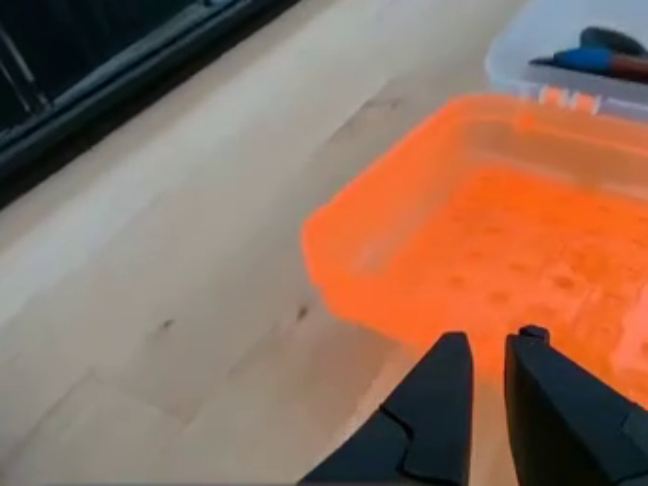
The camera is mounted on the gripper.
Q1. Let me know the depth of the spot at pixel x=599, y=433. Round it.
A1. I'd estimate 6 centimeters.

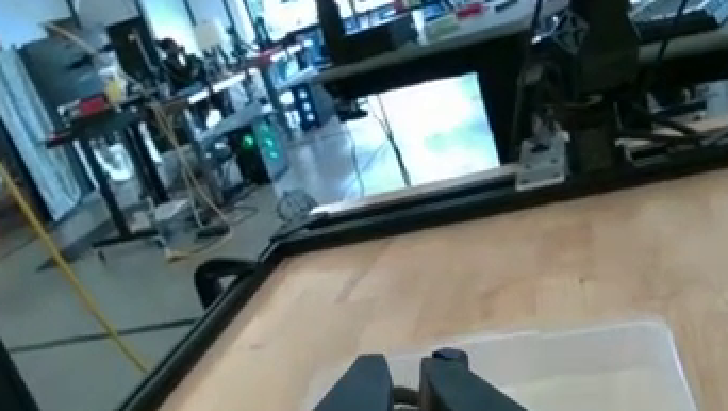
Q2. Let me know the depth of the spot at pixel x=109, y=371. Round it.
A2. I'd estimate 252 centimeters.

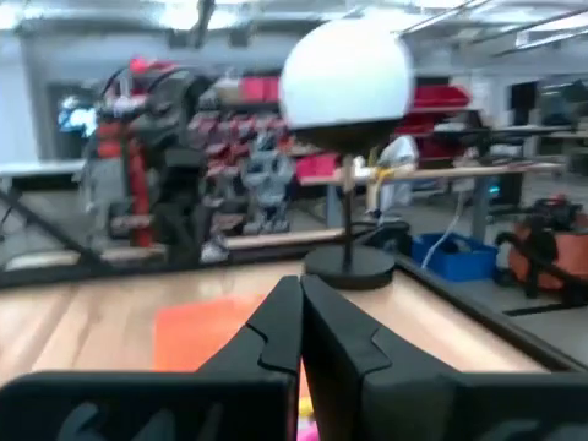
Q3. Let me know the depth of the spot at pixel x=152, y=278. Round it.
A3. I'd estimate 68 centimeters.

